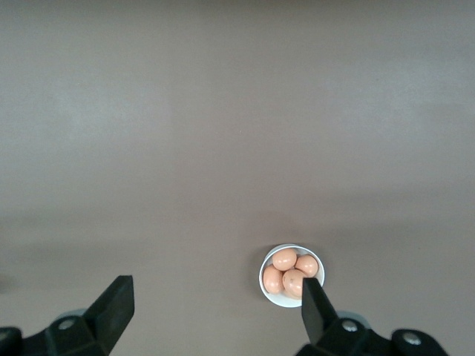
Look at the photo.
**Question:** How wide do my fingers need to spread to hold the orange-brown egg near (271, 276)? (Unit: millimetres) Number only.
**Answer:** 33

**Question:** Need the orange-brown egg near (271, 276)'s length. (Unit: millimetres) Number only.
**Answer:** 47

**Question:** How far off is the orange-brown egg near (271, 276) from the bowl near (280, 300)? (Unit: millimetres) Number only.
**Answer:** 49

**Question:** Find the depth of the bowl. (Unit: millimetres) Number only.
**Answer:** 522

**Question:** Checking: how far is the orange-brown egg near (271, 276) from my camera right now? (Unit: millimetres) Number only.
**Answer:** 517

